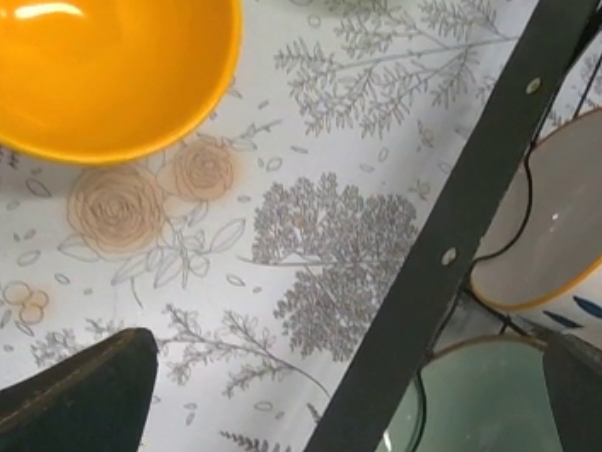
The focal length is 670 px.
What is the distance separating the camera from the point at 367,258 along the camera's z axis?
332 millimetres

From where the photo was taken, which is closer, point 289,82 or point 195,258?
point 195,258

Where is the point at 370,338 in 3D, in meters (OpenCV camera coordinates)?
(0.031, 0.049, 0.287)

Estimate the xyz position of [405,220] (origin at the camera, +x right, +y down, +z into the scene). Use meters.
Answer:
(0.054, -0.002, 0.342)

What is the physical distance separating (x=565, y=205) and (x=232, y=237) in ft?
0.54

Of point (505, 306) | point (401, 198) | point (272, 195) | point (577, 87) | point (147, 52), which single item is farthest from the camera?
point (577, 87)

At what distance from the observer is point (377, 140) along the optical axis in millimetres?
339

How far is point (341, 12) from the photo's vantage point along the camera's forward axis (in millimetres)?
336

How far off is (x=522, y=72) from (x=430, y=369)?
150mm

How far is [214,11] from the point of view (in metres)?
0.26

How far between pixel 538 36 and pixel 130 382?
27.7 centimetres

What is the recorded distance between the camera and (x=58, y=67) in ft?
0.85

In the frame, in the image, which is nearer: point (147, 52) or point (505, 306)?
point (147, 52)

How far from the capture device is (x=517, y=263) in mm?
325

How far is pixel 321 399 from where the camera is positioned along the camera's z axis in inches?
12.47

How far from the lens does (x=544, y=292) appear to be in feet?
0.95

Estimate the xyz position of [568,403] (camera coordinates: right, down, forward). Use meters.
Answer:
(0.053, 0.035, 0.128)

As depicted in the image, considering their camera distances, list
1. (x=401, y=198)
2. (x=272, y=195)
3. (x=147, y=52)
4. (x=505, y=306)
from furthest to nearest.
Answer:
(x=401, y=198) → (x=272, y=195) → (x=505, y=306) → (x=147, y=52)

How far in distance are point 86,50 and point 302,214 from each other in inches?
4.59

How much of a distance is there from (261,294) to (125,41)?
0.12 meters

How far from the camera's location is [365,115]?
1.106 feet

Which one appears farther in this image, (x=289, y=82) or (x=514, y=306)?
(x=289, y=82)
